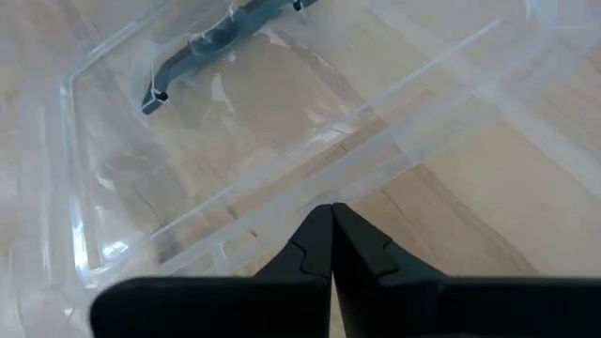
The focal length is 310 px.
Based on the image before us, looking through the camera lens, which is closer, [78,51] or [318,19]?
[318,19]

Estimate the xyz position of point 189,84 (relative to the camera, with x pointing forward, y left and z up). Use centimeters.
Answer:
(19.9, 7.2, 5.5)

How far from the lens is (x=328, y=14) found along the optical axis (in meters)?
0.183

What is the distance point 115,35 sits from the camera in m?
0.232

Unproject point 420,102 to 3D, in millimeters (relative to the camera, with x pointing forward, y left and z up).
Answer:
(154, -61, 33)

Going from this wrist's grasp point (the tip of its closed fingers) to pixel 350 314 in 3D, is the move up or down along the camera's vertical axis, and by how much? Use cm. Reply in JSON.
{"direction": "down", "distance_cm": 1.8}

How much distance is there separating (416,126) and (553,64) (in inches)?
2.65

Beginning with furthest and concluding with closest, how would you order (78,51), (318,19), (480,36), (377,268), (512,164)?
(78,51) > (318,19) > (480,36) > (512,164) > (377,268)

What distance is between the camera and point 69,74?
0.774 ft

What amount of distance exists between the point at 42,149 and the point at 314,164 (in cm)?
21.0

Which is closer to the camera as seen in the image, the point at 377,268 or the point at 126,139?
the point at 377,268

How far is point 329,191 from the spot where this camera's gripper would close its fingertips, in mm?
47

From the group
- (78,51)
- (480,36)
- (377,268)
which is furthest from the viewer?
(78,51)

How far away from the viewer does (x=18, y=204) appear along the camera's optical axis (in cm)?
21.7

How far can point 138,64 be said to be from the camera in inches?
8.52

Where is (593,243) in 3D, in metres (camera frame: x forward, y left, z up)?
(0.119, -0.116, -0.030)

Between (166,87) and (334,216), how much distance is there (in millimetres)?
161

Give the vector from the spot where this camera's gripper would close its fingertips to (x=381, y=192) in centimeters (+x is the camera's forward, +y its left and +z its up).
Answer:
(3.9, -2.9, 0.7)

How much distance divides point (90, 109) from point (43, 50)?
92 millimetres

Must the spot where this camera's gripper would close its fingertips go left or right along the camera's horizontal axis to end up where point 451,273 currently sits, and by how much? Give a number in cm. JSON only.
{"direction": "right", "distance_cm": 5.5}

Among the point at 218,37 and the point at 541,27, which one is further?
the point at 218,37

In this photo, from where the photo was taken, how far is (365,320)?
66 mm

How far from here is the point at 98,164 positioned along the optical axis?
0.205 m

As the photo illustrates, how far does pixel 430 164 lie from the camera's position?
0.145m

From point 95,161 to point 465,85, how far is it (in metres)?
0.231

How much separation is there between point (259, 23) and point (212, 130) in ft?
0.247

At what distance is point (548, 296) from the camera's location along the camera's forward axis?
35 mm
